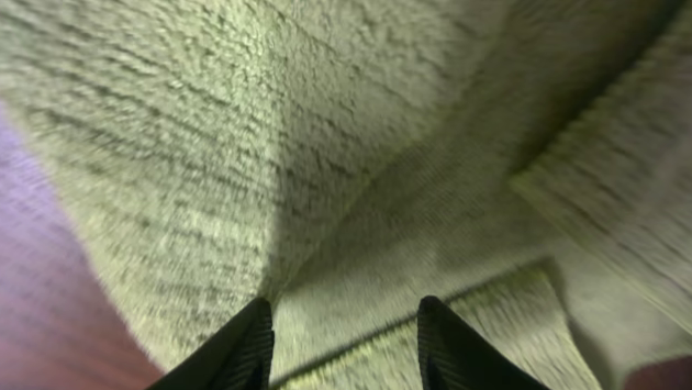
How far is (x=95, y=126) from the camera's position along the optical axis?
7.2 cm

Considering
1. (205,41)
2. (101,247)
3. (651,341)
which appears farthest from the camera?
(651,341)

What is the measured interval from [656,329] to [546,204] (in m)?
0.102

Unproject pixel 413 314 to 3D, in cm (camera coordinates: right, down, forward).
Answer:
(2.2, 4.0, 11.9)

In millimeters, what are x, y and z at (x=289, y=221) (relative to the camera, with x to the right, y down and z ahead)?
(-15, 7, 92)

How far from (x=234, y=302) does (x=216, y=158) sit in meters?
0.047

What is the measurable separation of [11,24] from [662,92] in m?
0.129

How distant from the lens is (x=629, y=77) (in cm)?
8.1

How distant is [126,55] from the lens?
0.217ft

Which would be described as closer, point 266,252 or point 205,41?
point 205,41

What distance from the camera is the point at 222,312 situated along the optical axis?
0.346 ft

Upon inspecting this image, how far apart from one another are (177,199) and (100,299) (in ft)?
0.137

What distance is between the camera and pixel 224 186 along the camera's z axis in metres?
0.084

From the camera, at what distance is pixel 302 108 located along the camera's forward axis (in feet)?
0.252

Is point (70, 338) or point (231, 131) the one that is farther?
point (70, 338)

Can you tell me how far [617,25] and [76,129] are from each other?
0.382 ft

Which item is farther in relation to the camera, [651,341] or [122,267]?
[651,341]

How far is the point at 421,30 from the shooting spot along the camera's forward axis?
0.072 meters

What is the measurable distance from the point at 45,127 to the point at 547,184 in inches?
4.55

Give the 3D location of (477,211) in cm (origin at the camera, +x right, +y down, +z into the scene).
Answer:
(3.6, 0.5, 9.9)

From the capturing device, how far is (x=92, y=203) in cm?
8.1

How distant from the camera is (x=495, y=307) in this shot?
12.1 cm

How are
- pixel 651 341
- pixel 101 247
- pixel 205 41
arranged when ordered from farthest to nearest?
pixel 651 341, pixel 101 247, pixel 205 41
